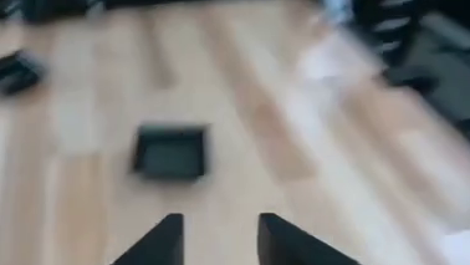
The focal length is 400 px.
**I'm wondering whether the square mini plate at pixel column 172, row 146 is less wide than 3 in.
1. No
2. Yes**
2. Yes

